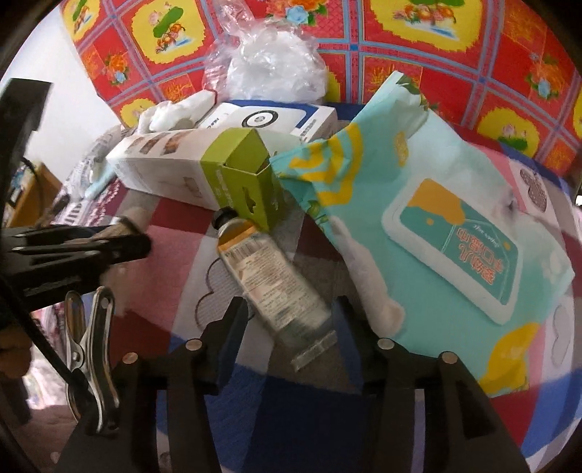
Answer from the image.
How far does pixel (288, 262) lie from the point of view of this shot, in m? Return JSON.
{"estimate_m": 0.139}
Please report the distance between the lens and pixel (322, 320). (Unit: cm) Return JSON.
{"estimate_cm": 12.3}
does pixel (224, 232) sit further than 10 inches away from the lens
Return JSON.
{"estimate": false}
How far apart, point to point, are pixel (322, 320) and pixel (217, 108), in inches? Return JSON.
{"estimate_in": 8.9}
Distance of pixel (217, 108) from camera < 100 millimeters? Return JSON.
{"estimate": false}
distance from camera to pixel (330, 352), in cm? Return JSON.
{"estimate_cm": 11.5}
